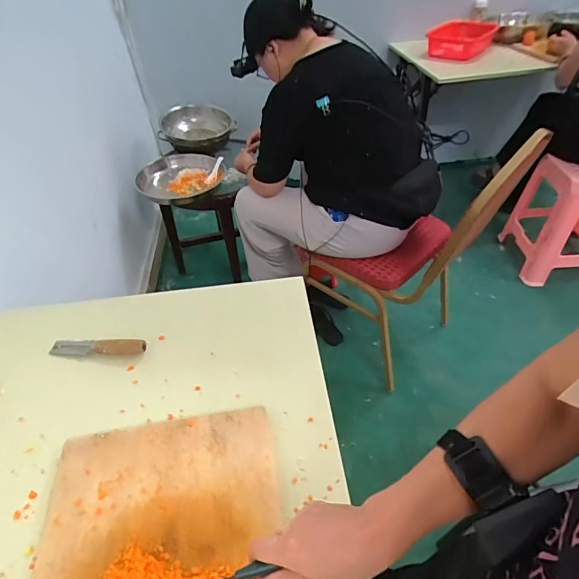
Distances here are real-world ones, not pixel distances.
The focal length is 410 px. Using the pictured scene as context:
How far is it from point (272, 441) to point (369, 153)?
0.878 meters

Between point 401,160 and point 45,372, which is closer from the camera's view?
point 45,372

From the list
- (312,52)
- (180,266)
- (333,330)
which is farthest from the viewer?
(180,266)

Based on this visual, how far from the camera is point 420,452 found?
1242 millimetres

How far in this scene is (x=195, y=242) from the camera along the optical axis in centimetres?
184.5

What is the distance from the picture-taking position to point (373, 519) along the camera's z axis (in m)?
0.350

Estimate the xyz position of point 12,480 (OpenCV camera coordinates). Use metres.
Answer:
(-0.364, 0.251, 0.539)

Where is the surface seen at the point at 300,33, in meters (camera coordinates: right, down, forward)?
(0.033, -0.763, 1.220)

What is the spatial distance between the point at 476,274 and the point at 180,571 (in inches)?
66.14

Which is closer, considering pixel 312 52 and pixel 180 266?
pixel 312 52

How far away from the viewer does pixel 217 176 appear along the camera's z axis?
5.105 ft

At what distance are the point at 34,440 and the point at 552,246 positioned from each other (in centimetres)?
179.0

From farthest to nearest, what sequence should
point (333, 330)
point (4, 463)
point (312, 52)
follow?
point (333, 330) → point (312, 52) → point (4, 463)

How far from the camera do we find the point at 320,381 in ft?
2.032

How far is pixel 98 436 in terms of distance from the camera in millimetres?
561

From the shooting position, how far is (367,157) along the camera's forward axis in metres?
1.116

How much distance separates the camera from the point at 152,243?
6.401ft

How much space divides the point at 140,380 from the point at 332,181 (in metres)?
0.866

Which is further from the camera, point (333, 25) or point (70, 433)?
point (333, 25)

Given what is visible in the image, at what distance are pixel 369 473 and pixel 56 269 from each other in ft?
6.495

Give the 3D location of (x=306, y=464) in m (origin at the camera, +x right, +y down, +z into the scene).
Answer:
(0.022, 0.230, 0.538)

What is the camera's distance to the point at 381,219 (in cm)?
115.2

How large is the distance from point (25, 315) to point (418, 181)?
39.63 inches
